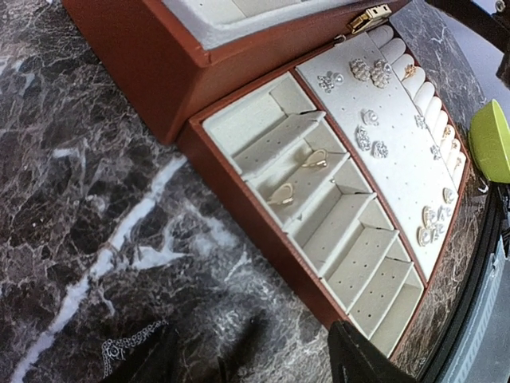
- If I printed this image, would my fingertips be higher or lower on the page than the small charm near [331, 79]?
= lower
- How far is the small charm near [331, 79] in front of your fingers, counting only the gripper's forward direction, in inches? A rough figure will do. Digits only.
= 3
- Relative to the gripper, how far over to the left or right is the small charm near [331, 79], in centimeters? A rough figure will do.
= right by 4
